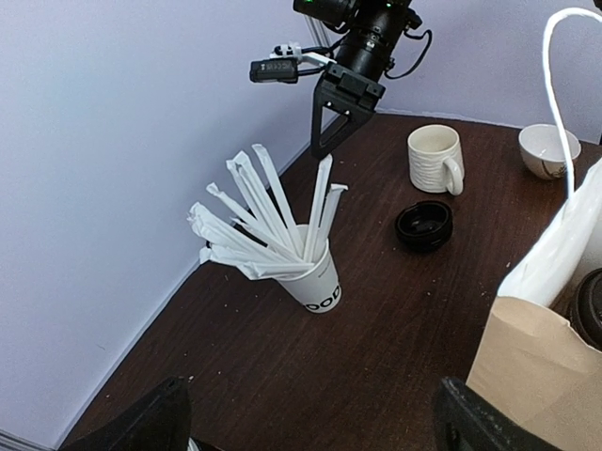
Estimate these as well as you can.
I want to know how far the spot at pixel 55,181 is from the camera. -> 397 millimetres.
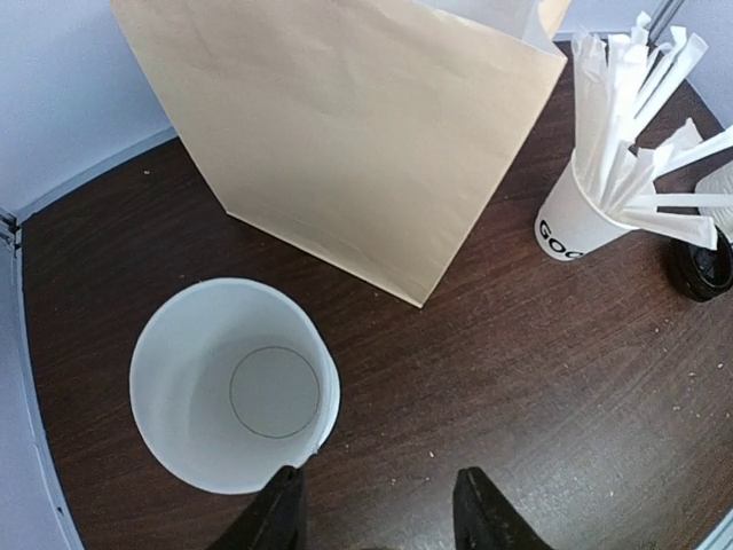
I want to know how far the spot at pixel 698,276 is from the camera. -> 321 millimetres.
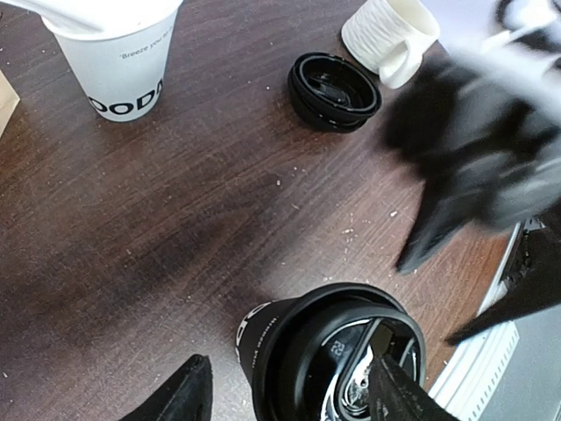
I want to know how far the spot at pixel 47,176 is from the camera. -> 177 millimetres.
